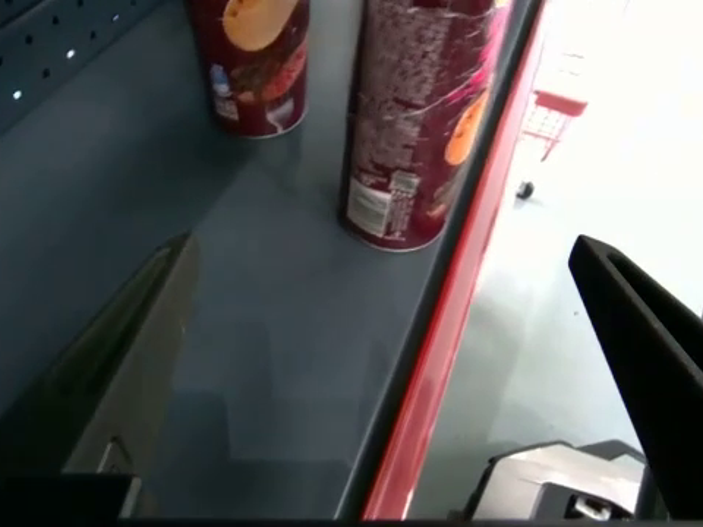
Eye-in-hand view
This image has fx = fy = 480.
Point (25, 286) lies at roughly twenty-six centimetres from the camera.
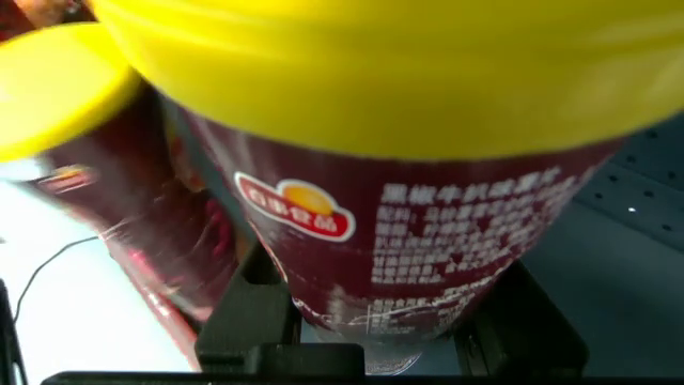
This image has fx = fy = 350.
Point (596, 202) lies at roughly twenty-nine centimetres from the camera.
